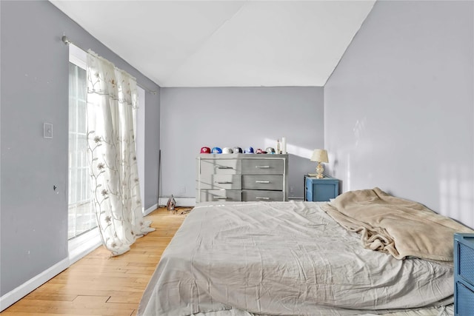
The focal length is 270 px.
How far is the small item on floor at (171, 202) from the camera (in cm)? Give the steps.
Edges: (173, 194), (169, 210)
Physical span ≈ 28.3 cm
Span in pixels = √((173 - 169)² + (210 - 194)²) = 16 px
Distance = focal length · physical span / span in pixels = 270 · 28.3 / 16 = 477.6 cm
